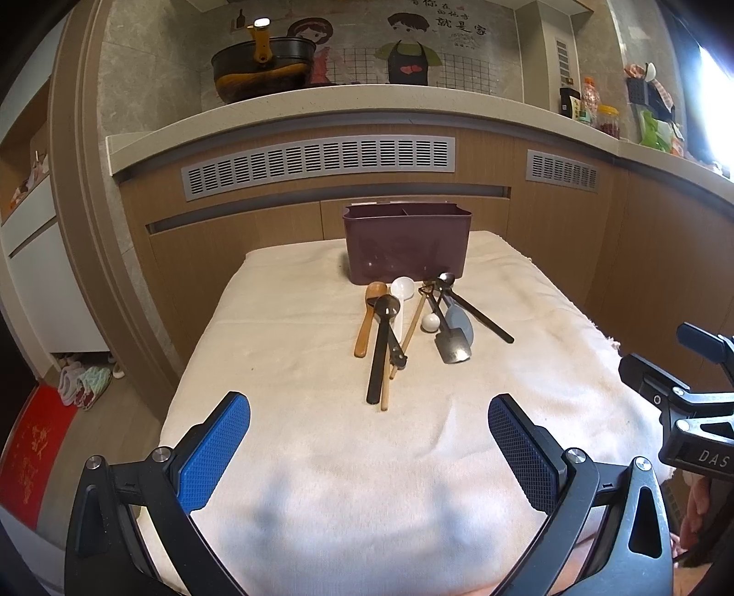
Question: Please compare pixel (362,344) and pixel (369,403) and say which is nearer to the camera.
Answer: Pixel (369,403) is the nearer one.

Question: What's the as-the-crow-flies distance from pixel (362,344) to pixel (568,320)? Round it.
Answer: Close to 0.28 m.

Question: Tell me the distance between the camera and pixel (253,260). Round it.
Answer: About 0.53 m from the camera.

Question: Which is the far one, pixel (568,320) or pixel (531,374)?
Answer: Pixel (568,320) sits farther back.

Question: Let me know the depth of pixel (142,443). Round it.
Answer: Roughly 0.63 m from the viewpoint.

Question: Is pixel (372,152) less than 0.7 m out from the lens? Reply YES or NO.
Answer: YES

Question: How far is pixel (531,374) to pixel (253,260)? Round it.
Answer: Roughly 0.51 m.

